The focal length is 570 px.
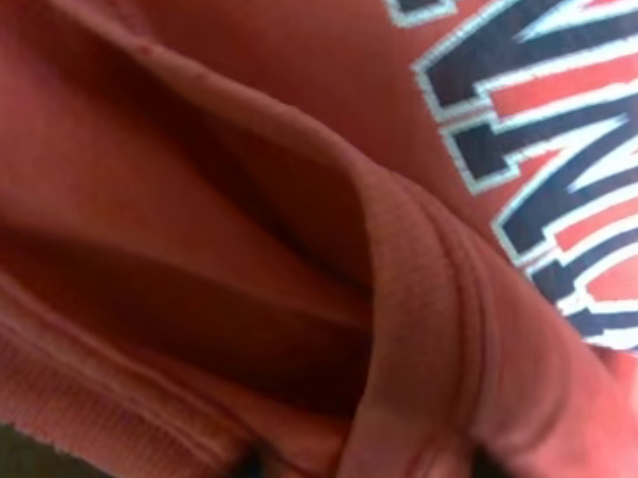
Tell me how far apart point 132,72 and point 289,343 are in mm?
51

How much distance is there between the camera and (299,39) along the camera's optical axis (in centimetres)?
9.8

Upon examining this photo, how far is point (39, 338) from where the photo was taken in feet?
0.30

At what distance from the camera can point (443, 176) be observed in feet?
0.32

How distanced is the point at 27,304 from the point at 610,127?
10.2 cm

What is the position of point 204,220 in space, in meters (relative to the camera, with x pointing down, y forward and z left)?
(-0.003, 0.098, 0.019)

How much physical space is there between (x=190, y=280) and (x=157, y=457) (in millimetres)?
29

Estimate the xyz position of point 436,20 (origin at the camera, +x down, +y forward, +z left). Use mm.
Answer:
(-37, 96, -20)

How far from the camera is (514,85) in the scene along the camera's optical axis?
0.318ft

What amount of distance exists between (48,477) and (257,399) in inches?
1.54

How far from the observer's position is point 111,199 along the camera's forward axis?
0.309 feet

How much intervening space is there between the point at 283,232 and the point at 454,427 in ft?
0.14

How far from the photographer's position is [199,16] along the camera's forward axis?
0.10 metres

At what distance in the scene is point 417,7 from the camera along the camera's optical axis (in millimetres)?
96

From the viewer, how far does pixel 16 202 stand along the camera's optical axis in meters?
0.09

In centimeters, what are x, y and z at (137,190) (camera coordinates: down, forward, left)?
(-0.8, 9.6, 2.9)

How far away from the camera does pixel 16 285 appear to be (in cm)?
9.1
